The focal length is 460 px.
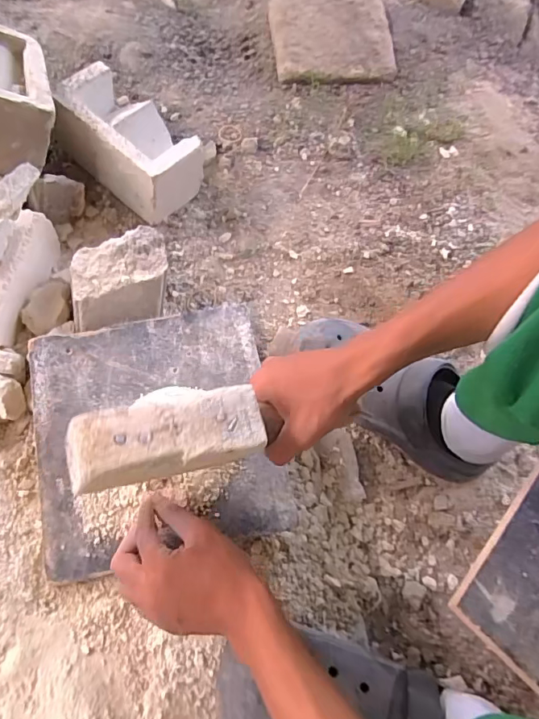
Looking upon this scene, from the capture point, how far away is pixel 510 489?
0.598 m

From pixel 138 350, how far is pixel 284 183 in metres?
0.377

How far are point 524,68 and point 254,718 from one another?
3.562 ft

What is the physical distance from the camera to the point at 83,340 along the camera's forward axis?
0.479 m

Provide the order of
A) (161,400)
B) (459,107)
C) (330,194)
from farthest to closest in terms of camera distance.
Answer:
(459,107) > (330,194) > (161,400)

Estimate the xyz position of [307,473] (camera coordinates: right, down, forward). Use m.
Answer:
(0.039, 0.128, 0.532)

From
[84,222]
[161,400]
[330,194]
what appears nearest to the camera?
[161,400]

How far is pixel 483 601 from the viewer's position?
0.421 meters

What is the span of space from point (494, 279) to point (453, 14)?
30.75 inches

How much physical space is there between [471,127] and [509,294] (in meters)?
0.563

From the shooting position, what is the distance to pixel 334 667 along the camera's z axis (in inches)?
15.69

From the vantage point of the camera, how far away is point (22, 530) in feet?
1.384

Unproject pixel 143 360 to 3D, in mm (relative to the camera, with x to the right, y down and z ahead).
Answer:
(-140, 0, 490)

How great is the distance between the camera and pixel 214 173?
2.261 ft

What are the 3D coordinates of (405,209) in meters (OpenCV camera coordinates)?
(0.203, -0.231, 0.723)

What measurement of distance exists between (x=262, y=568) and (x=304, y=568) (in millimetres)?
47

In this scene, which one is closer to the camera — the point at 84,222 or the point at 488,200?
the point at 84,222

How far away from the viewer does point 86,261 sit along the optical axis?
50.6 cm

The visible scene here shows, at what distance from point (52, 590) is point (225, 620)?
175 mm

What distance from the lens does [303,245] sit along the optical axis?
0.671m

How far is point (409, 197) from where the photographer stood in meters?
0.735

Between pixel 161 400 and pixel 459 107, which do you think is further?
pixel 459 107

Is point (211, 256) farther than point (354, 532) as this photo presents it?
Yes
